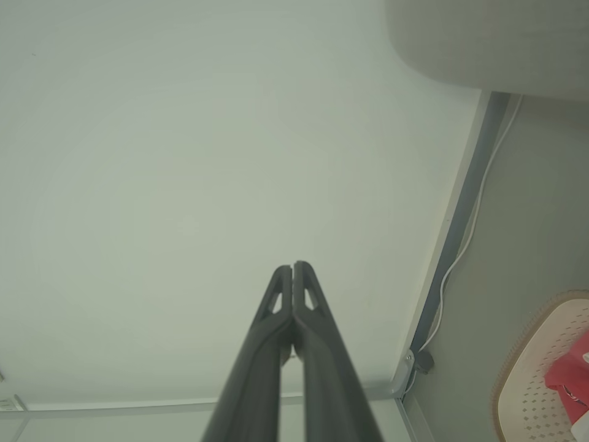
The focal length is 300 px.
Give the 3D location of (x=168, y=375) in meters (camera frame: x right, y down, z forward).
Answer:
(-0.390, 0.474, 0.883)

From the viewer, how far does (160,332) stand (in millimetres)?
807

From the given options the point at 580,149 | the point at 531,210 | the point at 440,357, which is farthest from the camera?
the point at 440,357

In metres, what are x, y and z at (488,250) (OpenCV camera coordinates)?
(0.447, 0.069, 0.692)

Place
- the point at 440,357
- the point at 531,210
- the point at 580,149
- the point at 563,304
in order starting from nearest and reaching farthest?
the point at 563,304 < the point at 580,149 < the point at 531,210 < the point at 440,357

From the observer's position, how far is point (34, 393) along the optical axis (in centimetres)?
84.7

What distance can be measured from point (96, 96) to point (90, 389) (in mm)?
855

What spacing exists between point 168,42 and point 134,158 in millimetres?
224

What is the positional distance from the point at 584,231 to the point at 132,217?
33.32 inches

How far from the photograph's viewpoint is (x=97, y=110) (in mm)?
562

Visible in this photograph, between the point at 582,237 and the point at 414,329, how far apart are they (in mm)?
548

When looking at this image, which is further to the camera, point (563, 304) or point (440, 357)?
point (440, 357)

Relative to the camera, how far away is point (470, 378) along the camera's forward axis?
0.735 meters

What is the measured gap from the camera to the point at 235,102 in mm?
593

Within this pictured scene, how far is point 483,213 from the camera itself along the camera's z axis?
71.4 cm

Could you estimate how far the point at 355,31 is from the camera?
57.0 centimetres

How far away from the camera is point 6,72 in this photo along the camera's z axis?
1.682 feet

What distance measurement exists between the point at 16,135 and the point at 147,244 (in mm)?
314

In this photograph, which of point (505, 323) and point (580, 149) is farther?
point (505, 323)

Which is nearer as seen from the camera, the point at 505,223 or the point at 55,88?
the point at 55,88

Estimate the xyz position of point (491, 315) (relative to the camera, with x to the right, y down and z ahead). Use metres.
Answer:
(0.450, 0.216, 0.672)

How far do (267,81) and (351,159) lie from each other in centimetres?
23.4

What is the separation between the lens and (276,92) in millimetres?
596
